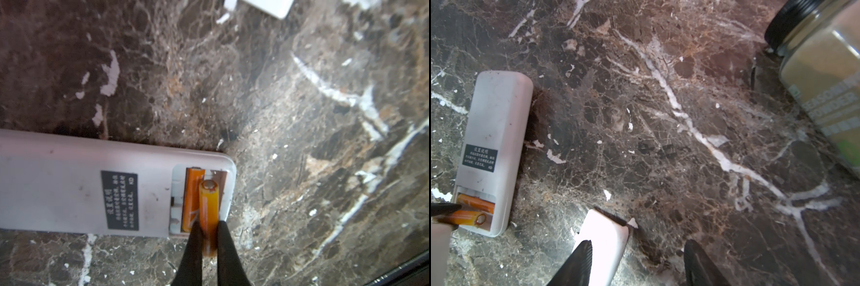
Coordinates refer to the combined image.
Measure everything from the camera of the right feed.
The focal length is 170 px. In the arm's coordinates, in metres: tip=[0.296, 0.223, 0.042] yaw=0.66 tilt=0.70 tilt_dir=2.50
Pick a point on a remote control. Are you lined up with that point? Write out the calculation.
Remote control: pixel (495, 134)
Where the gripper would land if it went straight down: (643, 236)
Gap right in the picture ≈ -0.124 m
Gap up in the picture ≈ 0.076 m
Picture right, in the arm's axes = (cos(yaw), sin(yaw)) = (cos(0.66), sin(0.66)) = (0.790, 0.613)
Picture up, in the arm's axes = (-sin(yaw), cos(yaw)) = (-0.613, 0.790)
Move = gap right × picture right + gap up × picture up = -0.124 × (0.790, 0.613) + 0.076 × (-0.613, 0.790) = (-0.145, -0.016) m
Target = tip + move = (0.296, 0.223) + (-0.145, -0.016) = (0.151, 0.207) m
Length of the move = √((-0.145)² + (-0.016)²) = 0.146 m
Lined up (within 0.02 m)? 0.146 ≥ 0.02, so no
